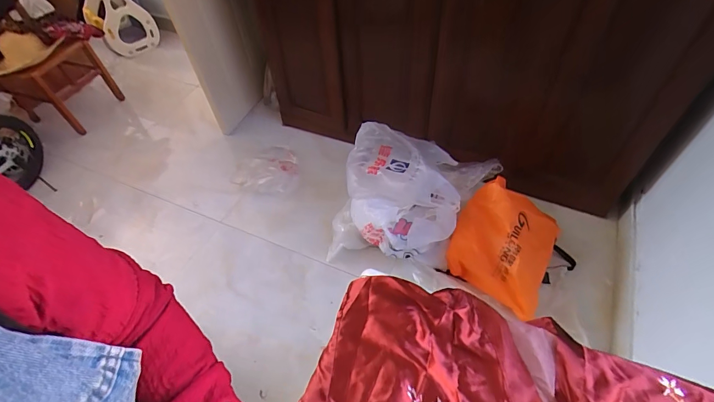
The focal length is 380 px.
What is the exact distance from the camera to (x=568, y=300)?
139.5 cm

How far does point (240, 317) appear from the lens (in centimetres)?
135.7

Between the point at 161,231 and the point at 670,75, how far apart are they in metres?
2.050

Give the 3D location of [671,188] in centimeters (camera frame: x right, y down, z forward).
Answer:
(112.6, -4.4, 134.3)

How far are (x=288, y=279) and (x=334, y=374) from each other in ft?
3.252

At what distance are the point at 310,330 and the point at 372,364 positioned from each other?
0.928m

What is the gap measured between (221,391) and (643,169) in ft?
5.261

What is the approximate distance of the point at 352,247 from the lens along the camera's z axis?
1.424m

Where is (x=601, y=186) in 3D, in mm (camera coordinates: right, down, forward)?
(1025, -59, 1574)

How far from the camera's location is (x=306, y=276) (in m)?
1.427

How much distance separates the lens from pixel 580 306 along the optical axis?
53.67 inches

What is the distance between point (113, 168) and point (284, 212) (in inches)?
36.02

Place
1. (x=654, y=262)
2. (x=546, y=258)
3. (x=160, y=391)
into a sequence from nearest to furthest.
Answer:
(x=160, y=391) < (x=546, y=258) < (x=654, y=262)

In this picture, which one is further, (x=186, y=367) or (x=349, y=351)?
(x=349, y=351)

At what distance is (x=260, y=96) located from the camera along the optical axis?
181.9cm

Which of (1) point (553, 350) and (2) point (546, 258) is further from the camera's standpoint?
(2) point (546, 258)

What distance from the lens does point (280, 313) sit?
1369 mm

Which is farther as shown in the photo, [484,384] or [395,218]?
[395,218]

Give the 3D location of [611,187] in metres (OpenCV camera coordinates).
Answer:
(1.049, -0.055, 1.549)

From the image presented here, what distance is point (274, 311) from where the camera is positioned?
4.502 feet

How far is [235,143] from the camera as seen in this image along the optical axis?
170.2cm

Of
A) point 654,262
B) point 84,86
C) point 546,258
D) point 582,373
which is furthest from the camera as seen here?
point 84,86

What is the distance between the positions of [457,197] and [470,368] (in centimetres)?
96.0
